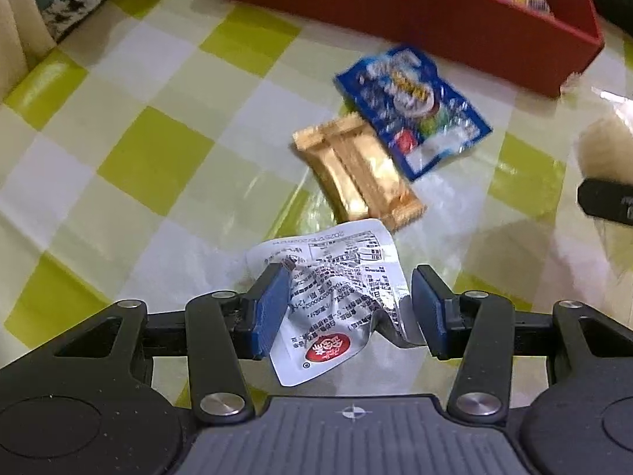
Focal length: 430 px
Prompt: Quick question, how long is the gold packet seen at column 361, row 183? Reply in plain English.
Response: Roughly 79 mm at its longest.

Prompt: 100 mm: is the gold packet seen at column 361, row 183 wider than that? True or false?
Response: false

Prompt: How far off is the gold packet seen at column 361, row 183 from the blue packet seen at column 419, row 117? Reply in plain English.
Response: 58 mm

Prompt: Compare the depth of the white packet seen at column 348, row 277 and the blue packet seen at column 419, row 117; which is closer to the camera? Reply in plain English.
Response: The white packet is closer.

